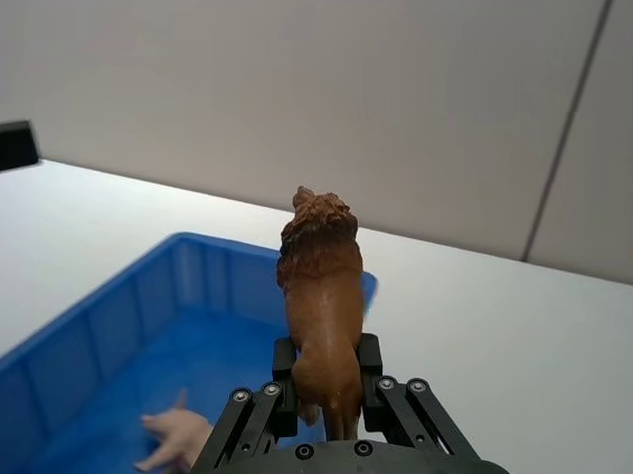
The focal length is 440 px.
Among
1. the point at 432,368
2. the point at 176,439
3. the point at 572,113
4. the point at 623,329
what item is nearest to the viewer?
the point at 176,439

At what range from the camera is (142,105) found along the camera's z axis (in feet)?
1.954

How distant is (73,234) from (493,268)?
1.560ft

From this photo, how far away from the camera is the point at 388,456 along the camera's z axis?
0.356 feet

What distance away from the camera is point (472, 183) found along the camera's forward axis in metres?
0.502

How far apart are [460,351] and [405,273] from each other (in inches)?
4.70

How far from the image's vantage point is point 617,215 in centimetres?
46.5

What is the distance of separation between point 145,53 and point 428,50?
35.2 centimetres

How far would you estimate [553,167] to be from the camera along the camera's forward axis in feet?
1.529

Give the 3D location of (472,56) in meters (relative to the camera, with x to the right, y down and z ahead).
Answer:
(0.158, -0.184, 0.446)

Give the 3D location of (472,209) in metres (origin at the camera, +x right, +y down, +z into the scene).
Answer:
(0.182, -0.032, 0.515)

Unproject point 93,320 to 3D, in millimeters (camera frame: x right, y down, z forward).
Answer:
(-147, 55, 287)

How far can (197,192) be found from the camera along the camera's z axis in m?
0.619

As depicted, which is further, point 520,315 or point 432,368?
point 520,315

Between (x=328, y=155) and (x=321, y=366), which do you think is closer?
(x=321, y=366)

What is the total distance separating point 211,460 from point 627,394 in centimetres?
35.7

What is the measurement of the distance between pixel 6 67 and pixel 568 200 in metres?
0.778

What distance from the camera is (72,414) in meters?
0.280

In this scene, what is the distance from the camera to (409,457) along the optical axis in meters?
0.108

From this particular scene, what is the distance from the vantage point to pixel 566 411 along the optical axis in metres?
0.325

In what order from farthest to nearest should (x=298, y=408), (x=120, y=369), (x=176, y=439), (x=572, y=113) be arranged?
(x=572, y=113)
(x=120, y=369)
(x=176, y=439)
(x=298, y=408)

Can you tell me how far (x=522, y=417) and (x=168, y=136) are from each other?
53.1 cm

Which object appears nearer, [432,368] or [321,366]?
[321,366]
